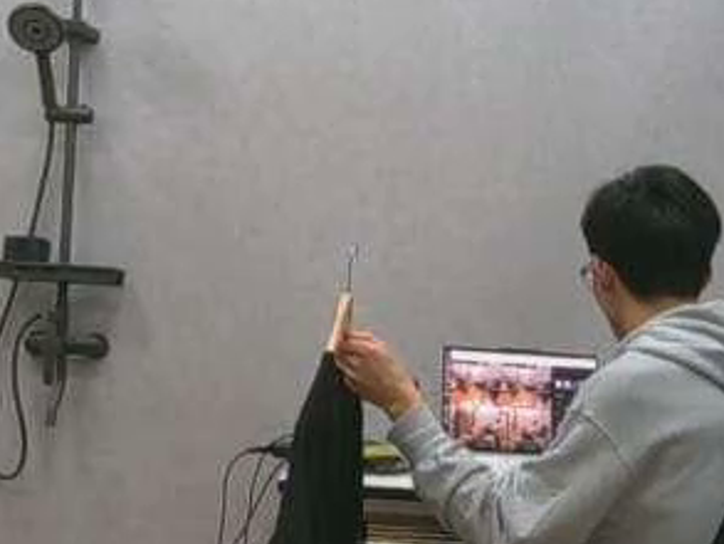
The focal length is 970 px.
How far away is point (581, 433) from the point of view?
4.108 ft

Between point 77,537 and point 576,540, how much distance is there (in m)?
1.421

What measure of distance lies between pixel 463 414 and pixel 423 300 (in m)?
0.339

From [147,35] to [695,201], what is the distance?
1.411 meters

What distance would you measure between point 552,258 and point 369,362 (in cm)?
100.1

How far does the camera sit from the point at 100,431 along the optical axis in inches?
89.65

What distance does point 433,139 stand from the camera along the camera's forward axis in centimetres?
230.1

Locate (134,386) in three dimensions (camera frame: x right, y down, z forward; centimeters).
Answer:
(-53.5, 27.3, 228.2)

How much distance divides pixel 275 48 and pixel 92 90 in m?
0.435

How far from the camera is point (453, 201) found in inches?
90.30

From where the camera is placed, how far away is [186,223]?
230.0 cm

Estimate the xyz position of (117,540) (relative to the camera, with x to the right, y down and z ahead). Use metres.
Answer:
(-0.583, 0.640, 2.264)

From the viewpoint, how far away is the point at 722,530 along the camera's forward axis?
3.458ft

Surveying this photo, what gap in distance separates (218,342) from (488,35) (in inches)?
37.08

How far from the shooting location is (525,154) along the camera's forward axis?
2296 mm

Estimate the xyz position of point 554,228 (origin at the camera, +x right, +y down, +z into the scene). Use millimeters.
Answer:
(448, -96, 2287)

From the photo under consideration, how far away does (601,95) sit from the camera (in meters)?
2.301

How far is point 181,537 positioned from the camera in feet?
7.421

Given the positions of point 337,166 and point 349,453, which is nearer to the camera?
point 349,453

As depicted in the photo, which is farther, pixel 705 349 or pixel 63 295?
pixel 63 295
